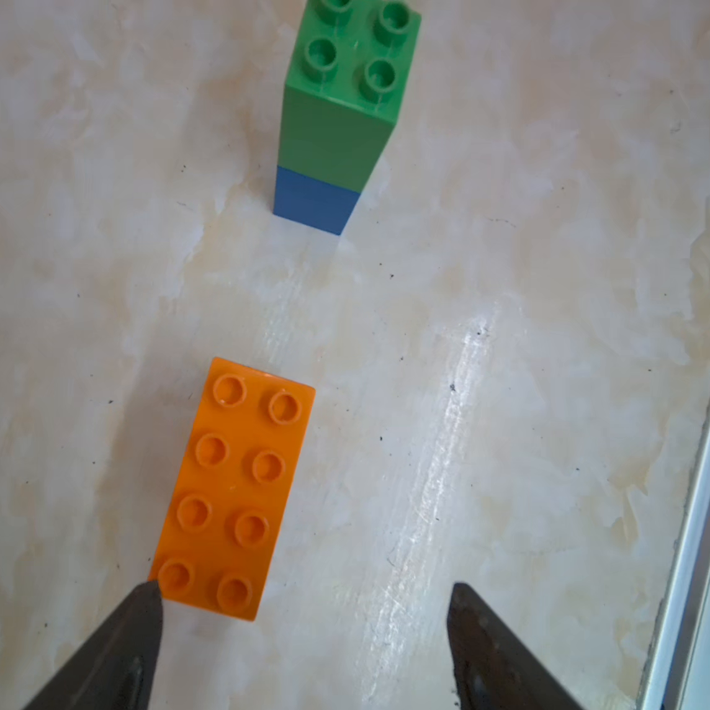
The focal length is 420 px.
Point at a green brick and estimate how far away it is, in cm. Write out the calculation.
Position in the image: (355, 42)
Opposite edges: (288, 74), (401, 102)
Span in the image = √((401 - 288)² + (102 - 74)²) = 116 px
Real span ≈ 3.1 cm
Depth = focal length × real span / span in the image = 420 × 3.1 / 116 = 11.2 cm
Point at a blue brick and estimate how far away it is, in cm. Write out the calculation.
Position in the image: (314, 203)
Opposite edges: (275, 190), (350, 214)
Span in the image = √((350 - 275)² + (214 - 190)²) = 79 px
Real span ≈ 3.1 cm
Depth = focal length × real span / span in the image = 420 × 3.1 / 79 = 16.5 cm
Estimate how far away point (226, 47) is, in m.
0.189
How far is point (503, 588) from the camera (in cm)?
18.5
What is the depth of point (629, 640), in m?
0.190
